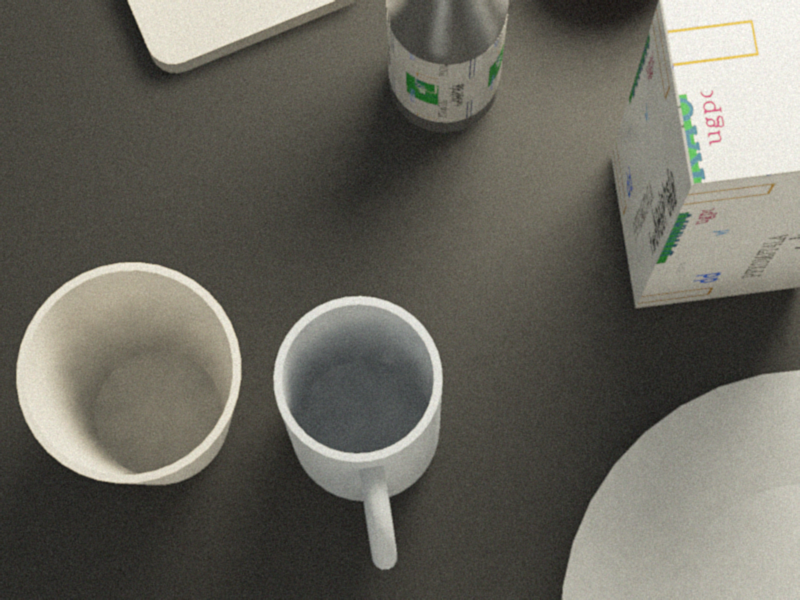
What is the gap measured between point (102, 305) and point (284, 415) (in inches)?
4.16

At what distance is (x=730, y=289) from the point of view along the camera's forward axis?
0.90 m

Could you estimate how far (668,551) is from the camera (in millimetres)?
883

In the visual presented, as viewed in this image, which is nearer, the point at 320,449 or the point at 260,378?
the point at 320,449

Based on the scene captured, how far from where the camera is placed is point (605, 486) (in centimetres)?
87.5

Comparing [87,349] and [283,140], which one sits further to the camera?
[283,140]

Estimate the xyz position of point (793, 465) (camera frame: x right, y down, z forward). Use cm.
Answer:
(17.3, 7.3, 89.1)

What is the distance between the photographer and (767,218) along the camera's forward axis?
0.79 meters

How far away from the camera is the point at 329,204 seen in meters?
0.93

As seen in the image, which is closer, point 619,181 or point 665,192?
point 665,192

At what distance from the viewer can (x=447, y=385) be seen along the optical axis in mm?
907

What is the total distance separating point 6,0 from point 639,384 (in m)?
0.34

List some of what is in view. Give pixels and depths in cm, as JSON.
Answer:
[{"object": "cup", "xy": [130, 375], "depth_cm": 90.5}]

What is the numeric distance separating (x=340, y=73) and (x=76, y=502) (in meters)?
0.23

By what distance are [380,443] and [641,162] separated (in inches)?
6.77

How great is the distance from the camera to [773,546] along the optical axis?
2.905 feet

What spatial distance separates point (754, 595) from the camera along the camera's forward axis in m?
0.88

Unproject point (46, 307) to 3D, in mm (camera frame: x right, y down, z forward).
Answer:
(-142, 3, 815)
